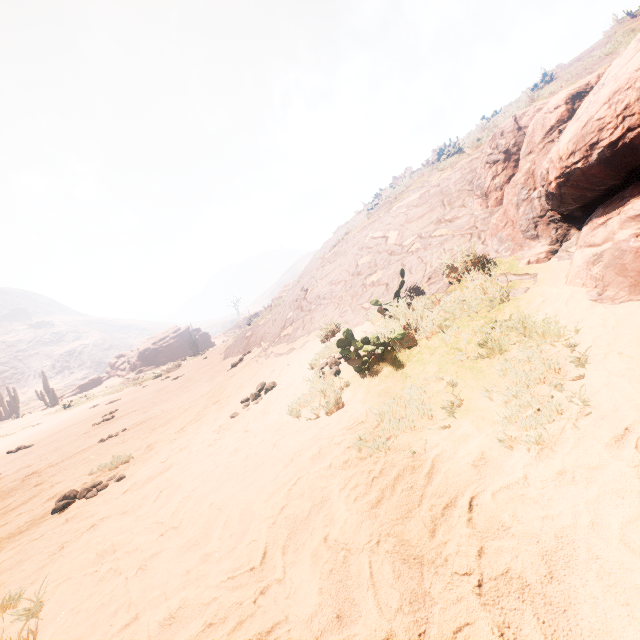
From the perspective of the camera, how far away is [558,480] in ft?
5.11

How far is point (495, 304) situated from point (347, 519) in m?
2.64

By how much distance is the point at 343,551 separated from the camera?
177 cm

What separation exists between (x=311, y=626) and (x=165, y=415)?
7.49 meters

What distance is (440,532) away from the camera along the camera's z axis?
1.62m

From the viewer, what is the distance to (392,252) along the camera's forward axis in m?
6.73

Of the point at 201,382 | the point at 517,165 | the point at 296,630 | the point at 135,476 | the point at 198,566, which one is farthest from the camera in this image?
the point at 201,382

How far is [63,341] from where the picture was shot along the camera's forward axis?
250ft

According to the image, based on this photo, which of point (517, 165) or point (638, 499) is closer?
point (638, 499)

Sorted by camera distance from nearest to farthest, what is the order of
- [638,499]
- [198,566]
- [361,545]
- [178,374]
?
[638,499], [361,545], [198,566], [178,374]

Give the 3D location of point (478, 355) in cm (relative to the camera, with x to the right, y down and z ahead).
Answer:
(144, 32, 291)

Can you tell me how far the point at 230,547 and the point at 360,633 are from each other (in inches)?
47.0

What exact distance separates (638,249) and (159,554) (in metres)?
4.33

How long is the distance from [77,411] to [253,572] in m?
20.3

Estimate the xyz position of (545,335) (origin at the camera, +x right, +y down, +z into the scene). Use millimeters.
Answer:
(1820, 125, 2582)

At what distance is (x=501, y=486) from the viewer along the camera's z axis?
1.68m

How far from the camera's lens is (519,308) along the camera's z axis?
3137 mm

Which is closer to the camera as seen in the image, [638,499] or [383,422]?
[638,499]

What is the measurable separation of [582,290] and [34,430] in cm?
2046

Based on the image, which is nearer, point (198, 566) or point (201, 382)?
point (198, 566)

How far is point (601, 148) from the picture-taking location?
267cm

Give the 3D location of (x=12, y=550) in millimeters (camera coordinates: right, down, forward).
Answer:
(-3221, 2414, 3352)

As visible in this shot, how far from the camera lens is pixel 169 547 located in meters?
2.47
